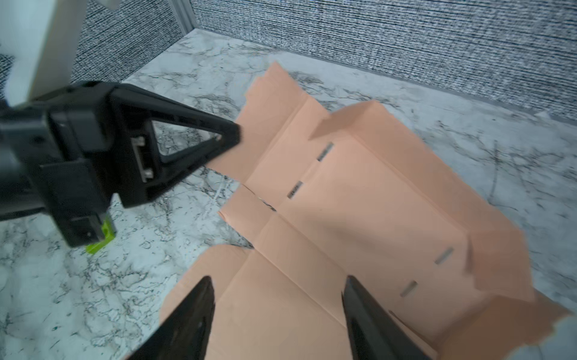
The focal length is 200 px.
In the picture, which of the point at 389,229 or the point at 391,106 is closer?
the point at 389,229

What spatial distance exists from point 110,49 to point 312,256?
0.654 metres

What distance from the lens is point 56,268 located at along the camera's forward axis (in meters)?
0.270

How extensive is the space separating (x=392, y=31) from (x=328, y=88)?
0.482 ft

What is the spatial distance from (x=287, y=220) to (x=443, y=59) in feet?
1.299

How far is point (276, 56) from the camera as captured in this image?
464 millimetres

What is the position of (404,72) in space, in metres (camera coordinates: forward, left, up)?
(0.401, -0.248, 0.188)

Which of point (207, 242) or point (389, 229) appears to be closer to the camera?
point (389, 229)

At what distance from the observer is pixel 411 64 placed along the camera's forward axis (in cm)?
38.7

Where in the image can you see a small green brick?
(101, 240)

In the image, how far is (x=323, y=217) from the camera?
197 mm

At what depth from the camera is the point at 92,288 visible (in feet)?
0.828

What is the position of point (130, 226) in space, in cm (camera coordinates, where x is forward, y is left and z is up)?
(29.0, 21.4, -7.2)

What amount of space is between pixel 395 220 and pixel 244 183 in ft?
0.465

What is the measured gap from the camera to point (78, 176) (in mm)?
93

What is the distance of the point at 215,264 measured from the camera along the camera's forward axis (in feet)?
0.717

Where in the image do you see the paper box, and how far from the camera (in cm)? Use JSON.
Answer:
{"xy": [359, 202], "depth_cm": 18.7}

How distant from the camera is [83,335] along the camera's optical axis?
228 millimetres
